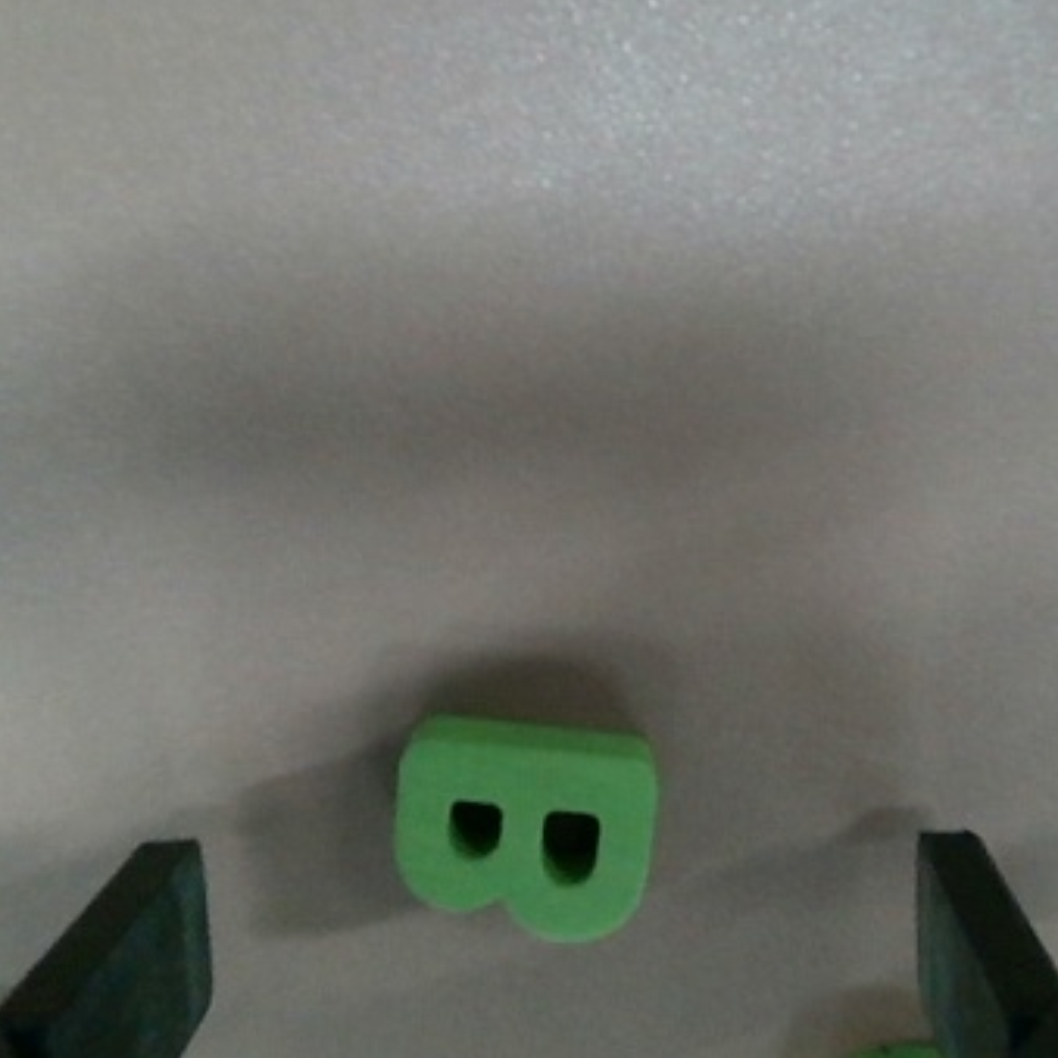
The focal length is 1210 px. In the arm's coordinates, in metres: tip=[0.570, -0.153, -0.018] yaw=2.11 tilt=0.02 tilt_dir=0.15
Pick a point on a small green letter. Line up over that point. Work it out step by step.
Small green letter: at (522, 816)
Where the gripper would land: (562, 856)
Gap right in the picture ≈ -0.003 m
Gap up in the picture ≈ 0.015 m
Picture right, in the arm's axes = (cos(yaw), sin(yaw)) = (cos(2.11), sin(2.11)) = (-0.513, 0.858)
Picture up, in the arm's axes = (-sin(yaw), cos(yaw)) = (-0.858, -0.513)
Move = gap right × picture right + gap up × picture up = -0.003 × (-0.513, 0.858) + 0.015 × (-0.858, -0.513) = (-0.011, -0.010) m
Target = tip + move = (0.570, -0.153) + (-0.011, -0.010) = (0.559, -0.163) m
Length of the move = √((-0.011)² + (-0.010)²) = 0.015 m
Lined up to begin with (within 0.02 m)? 0.015 < 0.02, so yes
